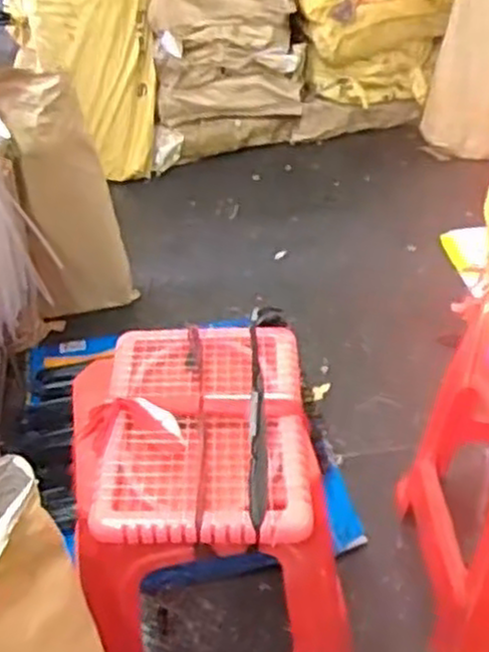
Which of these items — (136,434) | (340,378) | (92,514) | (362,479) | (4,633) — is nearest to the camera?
(4,633)

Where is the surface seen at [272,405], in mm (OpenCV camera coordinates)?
(31, 95, 923)

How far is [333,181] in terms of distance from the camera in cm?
215.7

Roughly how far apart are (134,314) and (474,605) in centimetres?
101.5

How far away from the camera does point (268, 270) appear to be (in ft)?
6.12

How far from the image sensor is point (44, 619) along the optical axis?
70.2cm

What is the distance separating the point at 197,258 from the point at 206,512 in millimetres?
1130

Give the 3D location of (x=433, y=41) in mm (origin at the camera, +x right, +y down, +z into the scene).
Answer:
(505, -773, 2181)

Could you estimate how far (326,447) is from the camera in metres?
1.46

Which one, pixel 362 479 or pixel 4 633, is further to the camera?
pixel 362 479

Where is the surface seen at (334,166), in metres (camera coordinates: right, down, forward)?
(0.251, -0.456, 2.258)

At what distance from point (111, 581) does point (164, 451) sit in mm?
158

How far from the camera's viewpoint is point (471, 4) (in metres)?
2.02

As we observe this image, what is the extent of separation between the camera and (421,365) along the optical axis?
1670 mm

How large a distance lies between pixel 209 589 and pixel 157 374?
1.468 ft

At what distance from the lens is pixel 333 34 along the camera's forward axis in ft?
6.90

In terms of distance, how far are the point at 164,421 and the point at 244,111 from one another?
1.49 meters

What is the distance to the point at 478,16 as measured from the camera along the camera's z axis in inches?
79.84

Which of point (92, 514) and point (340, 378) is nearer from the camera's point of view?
point (92, 514)

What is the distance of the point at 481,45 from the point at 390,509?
49.88 inches

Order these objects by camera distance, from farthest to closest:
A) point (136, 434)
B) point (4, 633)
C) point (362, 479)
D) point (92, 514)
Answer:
point (362, 479) > point (136, 434) > point (92, 514) > point (4, 633)

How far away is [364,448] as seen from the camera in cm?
150.7
